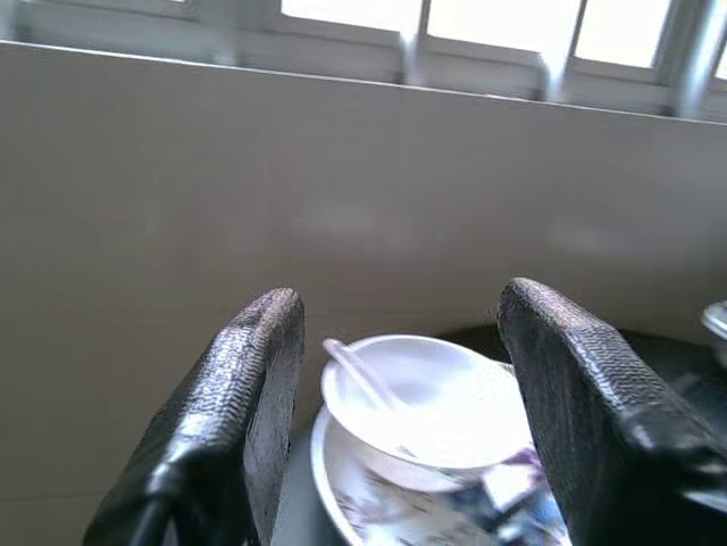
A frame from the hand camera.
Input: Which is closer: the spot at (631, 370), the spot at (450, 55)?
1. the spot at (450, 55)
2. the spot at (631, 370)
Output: 2.
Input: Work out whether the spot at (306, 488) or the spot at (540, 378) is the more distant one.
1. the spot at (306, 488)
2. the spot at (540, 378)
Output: 1.
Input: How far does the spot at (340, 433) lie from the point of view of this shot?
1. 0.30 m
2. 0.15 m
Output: 1.
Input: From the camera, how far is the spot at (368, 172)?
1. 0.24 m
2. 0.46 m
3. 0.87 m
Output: 2.
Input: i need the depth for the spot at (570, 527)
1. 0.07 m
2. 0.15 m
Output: 1.
